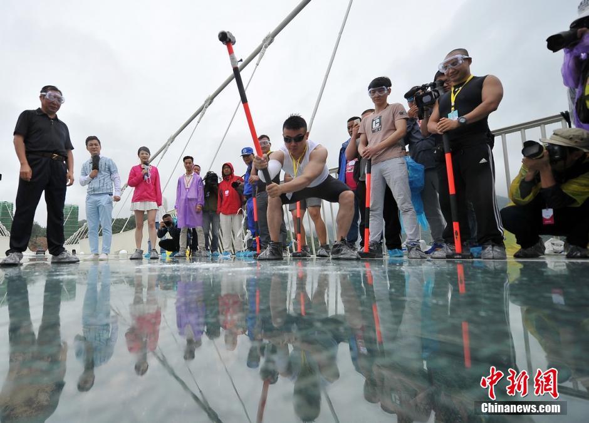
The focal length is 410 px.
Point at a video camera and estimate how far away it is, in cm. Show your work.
Pixel: (540, 148)
Edge pixels: (522, 148), (566, 153)
Size in the image = sqrt((566 - 522)^2 + (153 - 148)^2) = 44 px
Actual size ≈ 29.5 cm
Distance = focal length * actual size / size in the image = 410 * 29.5 / 44 = 274.9 cm
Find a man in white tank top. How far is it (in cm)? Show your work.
Pixel: (304, 186)
Edge pixels: (285, 121), (331, 257)
Size in the image = sqrt((331 - 285)^2 + (257 - 121)^2) = 144 px
Actual size ≈ 136.8 cm
Distance = focal length * actual size / size in the image = 410 * 136.8 / 144 = 389.5 cm
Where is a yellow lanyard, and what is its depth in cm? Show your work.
Pixel: (456, 94)
Edge pixels: (450, 111), (470, 75)
Size in the image = sqrt((470 - 450)^2 + (111 - 75)^2) = 41 px
Actual size ≈ 34.6 cm
Distance = focal length * actual size / size in the image = 410 * 34.6 / 41 = 346.0 cm
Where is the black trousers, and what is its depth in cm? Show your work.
Pixel: (473, 193)
Edge pixels: (467, 148), (479, 244)
Size in the image = sqrt((479 - 467)^2 + (244 - 148)^2) = 97 px
Actual size ≈ 76.1 cm
Distance = focal length * actual size / size in the image = 410 * 76.1 / 97 = 321.7 cm
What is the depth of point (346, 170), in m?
5.040
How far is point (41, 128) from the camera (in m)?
3.751
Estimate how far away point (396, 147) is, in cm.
376.6
